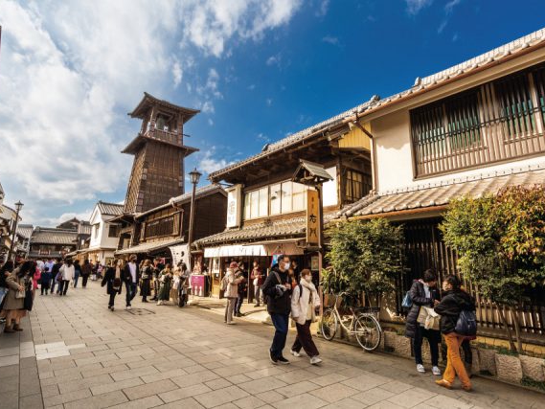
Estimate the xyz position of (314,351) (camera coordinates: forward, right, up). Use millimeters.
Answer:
(5930, 852, -2963)

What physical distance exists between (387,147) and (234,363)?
8.09 metres

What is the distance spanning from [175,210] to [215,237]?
8.80 meters

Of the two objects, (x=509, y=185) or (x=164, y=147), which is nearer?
(x=509, y=185)

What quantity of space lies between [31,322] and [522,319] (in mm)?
13274

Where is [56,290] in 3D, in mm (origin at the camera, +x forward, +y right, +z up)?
(19253, -13975, -5586)

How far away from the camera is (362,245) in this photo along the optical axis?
7.49m

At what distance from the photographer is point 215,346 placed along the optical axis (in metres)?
7.06

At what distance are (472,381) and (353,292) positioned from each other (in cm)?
298

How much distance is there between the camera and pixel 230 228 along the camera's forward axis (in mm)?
17883

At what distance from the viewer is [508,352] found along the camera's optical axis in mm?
5333

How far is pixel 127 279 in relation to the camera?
39.3 feet

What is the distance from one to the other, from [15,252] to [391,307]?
58832 millimetres

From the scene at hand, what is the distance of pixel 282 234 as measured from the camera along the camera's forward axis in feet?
38.8

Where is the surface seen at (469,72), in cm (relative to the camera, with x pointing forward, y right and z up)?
(740, 502, 336)

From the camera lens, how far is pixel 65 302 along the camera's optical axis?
1405cm

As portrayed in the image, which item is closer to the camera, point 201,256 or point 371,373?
point 371,373

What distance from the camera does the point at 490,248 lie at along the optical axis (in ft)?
18.0

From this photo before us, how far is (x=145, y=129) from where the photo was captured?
40.2m

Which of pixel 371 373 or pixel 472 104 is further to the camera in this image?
pixel 472 104

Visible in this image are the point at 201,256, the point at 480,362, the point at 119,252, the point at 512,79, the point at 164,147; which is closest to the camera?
the point at 480,362

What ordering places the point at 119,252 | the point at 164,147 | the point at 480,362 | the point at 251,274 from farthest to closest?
the point at 164,147 > the point at 119,252 > the point at 251,274 > the point at 480,362

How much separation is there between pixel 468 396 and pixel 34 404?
6300 mm
